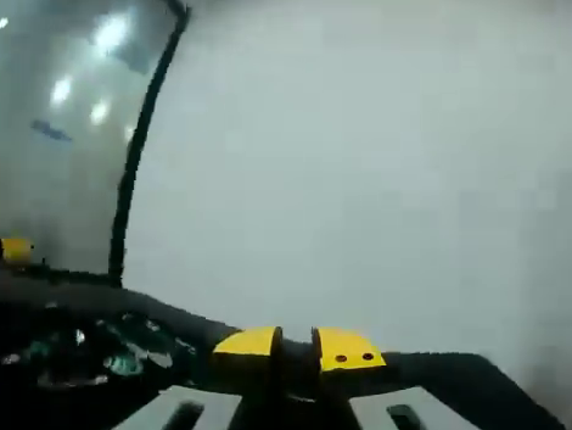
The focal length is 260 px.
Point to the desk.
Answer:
(487, 392)

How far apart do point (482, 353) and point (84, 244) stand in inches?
52.44

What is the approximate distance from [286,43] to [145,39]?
0.78 metres

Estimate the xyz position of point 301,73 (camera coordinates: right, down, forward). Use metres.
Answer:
(0.044, -0.457, 0.744)

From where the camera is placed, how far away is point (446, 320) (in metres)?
0.47

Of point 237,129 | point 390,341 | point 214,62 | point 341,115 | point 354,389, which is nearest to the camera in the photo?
point 354,389

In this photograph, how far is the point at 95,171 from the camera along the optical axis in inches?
32.52

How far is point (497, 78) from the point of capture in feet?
1.59

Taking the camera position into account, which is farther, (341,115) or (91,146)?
(91,146)

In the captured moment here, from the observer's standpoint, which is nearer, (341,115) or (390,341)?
(390,341)

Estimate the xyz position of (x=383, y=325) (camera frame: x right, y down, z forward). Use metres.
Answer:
(0.223, 0.259, 0.526)

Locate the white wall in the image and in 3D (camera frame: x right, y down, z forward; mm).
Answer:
[425,161], at (341, -131, 556)

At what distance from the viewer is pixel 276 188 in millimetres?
699

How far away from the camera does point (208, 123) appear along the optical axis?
0.85 m

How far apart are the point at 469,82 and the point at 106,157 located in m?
1.33

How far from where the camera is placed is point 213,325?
60.2cm

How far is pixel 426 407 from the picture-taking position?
4.4 centimetres

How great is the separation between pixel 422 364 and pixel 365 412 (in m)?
0.46

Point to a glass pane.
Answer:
(49,124)

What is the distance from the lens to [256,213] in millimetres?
708
